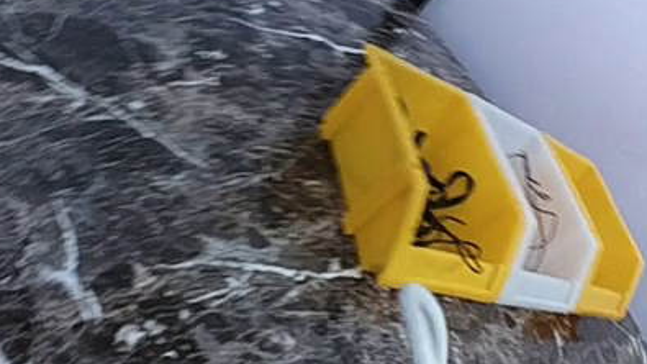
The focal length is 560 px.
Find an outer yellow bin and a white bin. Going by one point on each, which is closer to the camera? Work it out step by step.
Outer yellow bin: pixel (395, 102), depth: about 37.5 cm
White bin: pixel (562, 246), depth: about 44.5 cm
Compare the depths: 37.5 < 44.5
Closer to the camera: outer yellow bin
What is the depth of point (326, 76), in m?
0.52
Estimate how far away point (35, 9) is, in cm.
37.0
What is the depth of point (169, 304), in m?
0.28
